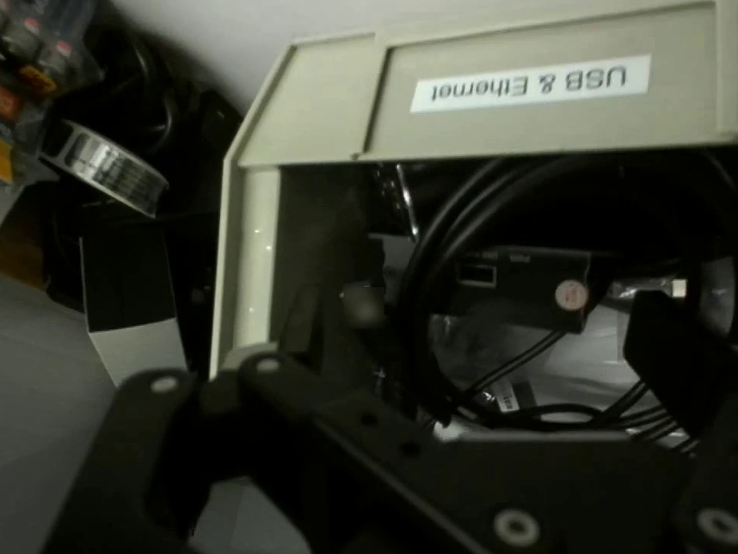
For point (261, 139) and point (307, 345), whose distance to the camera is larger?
point (261, 139)
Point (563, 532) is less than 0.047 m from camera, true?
Nope
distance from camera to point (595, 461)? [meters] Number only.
0.090
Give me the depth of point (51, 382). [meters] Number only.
0.396
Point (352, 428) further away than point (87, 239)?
Nope
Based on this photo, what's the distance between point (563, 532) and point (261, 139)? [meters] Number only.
0.165
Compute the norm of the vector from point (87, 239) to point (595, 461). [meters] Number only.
0.316
